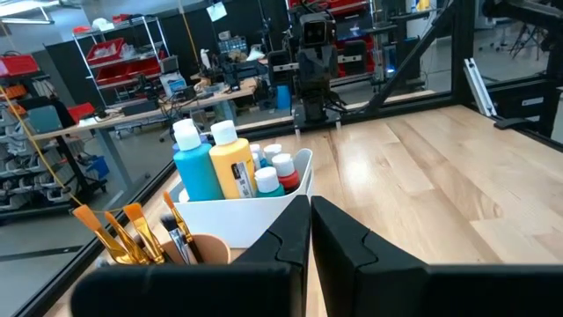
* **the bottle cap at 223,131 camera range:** 331 millimeters
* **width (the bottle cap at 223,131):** 26 millimeters
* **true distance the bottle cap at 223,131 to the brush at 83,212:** 176 millimeters
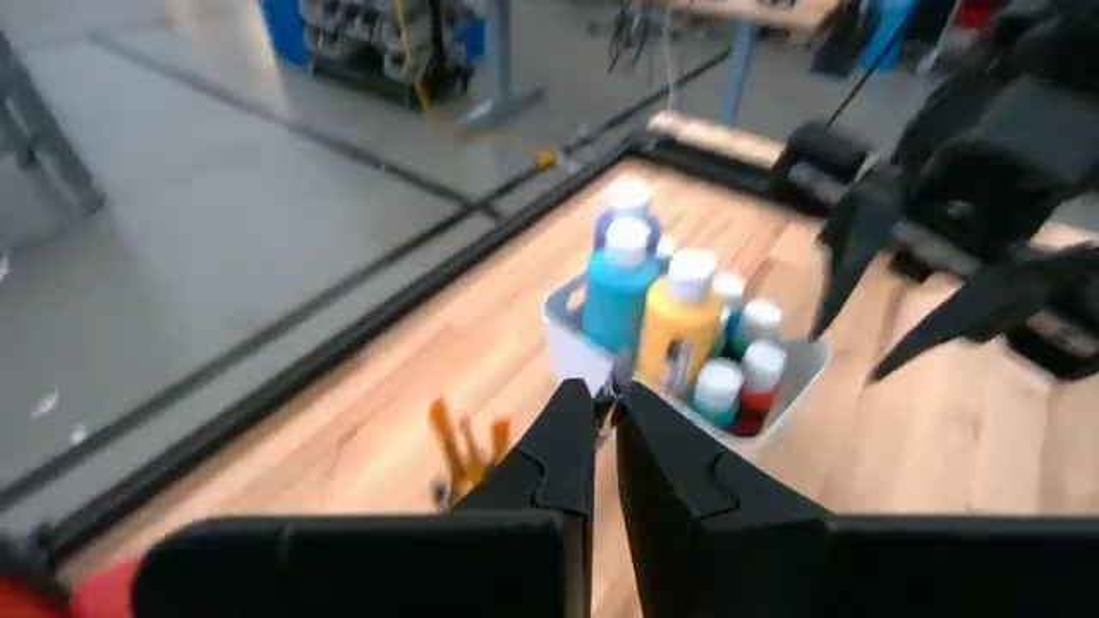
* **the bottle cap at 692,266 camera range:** 341 millimeters
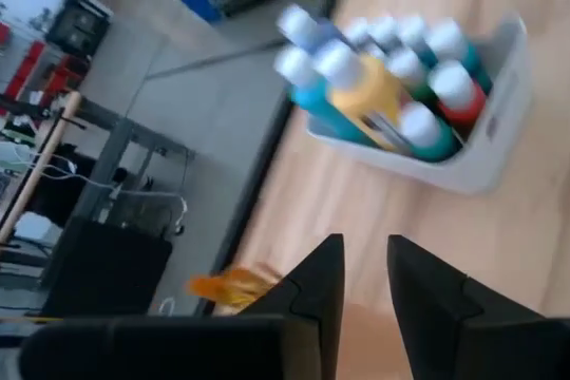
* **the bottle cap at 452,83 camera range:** 249 millimeters
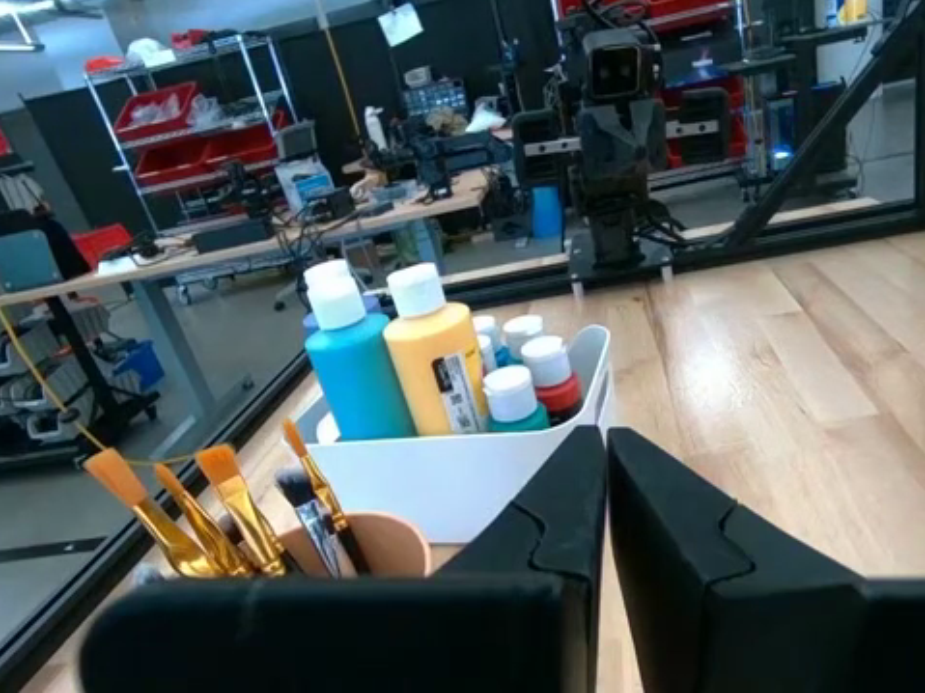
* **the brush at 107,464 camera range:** 178 millimeters
